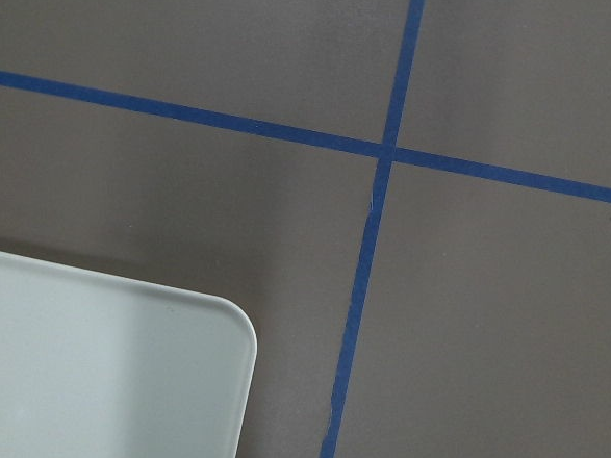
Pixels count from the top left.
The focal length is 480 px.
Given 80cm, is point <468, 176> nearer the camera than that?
yes
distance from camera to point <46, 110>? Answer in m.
0.339
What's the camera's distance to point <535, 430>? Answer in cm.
34.0
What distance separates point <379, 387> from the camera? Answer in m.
0.340
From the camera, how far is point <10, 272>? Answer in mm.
338
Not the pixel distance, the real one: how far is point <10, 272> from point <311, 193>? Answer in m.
0.217
